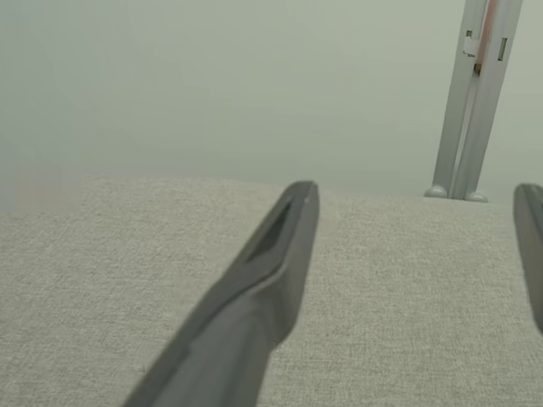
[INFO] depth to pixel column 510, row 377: 27 centimetres
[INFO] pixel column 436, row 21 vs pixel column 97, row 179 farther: pixel column 436, row 21
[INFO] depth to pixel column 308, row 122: 79 centimetres
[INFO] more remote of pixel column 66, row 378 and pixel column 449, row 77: pixel column 449, row 77
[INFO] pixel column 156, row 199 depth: 48 centimetres
